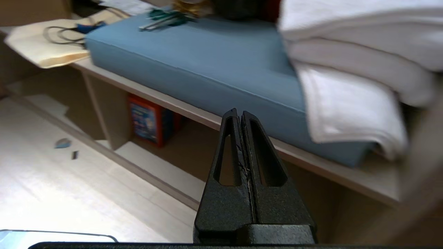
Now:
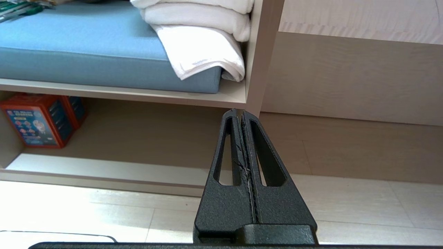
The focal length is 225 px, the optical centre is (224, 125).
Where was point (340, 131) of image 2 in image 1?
hidden
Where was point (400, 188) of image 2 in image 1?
hidden
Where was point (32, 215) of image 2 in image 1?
[45, 214]
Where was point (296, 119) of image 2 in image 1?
hidden
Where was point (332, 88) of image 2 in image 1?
hidden
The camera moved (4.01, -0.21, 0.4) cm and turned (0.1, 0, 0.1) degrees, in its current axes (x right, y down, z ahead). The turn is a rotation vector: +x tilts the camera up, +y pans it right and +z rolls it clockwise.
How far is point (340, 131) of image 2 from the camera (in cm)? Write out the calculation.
Match in image 1: hidden, so can't triangulate
Estimated depth ≈ 106.4 cm
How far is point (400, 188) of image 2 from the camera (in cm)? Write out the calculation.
Match in image 1: hidden, so can't triangulate
Estimated depth ≈ 86.8 cm
